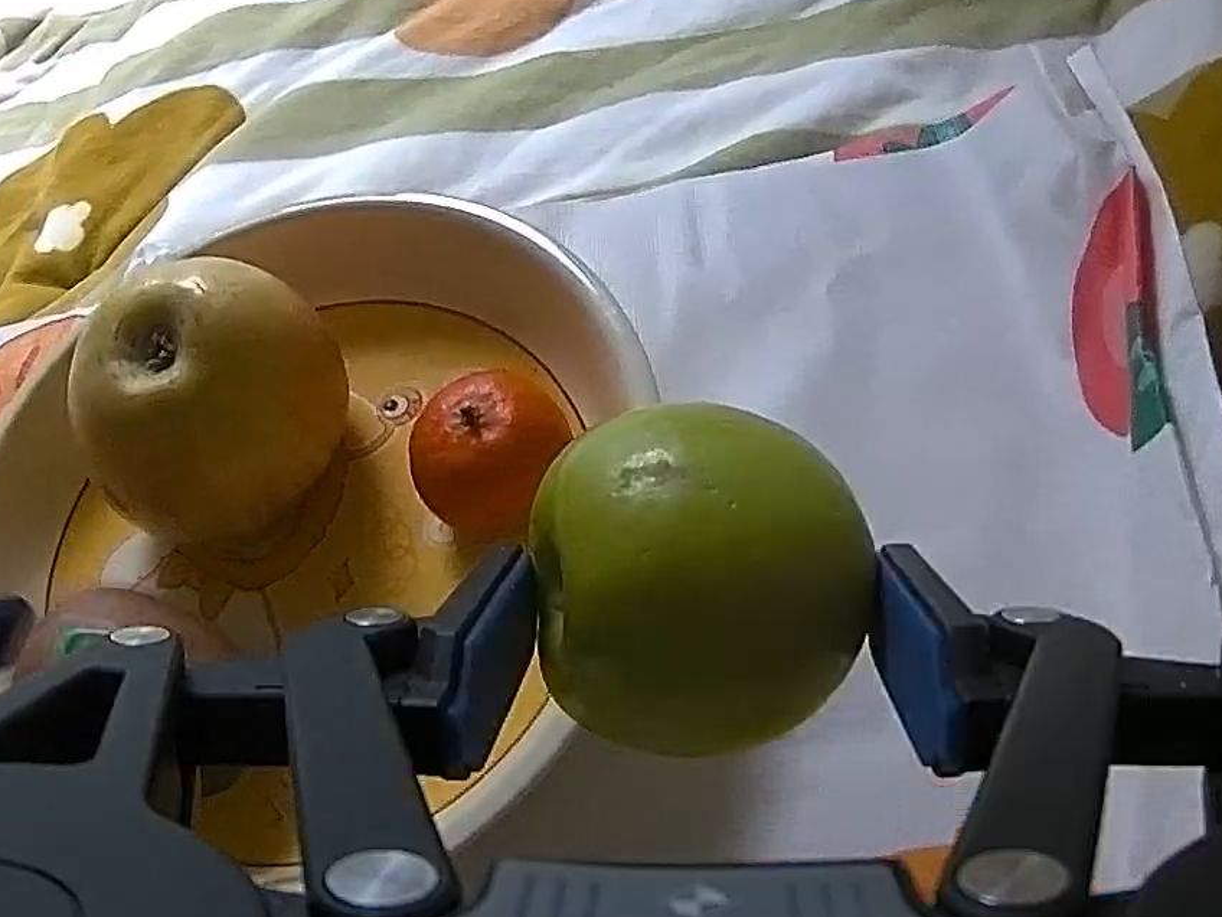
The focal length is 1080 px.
Does the green apple at [706, 568] have a width larger than 5.5 centimetres? Reply YES or NO.
NO

Which is further off, the green apple at [706, 568] or the bowl?
the bowl

From this vantage point, how far off is the small red fruit at [482, 444]? Report lengths in cm. Round it. Say it as you would aloud.
twenty-three centimetres

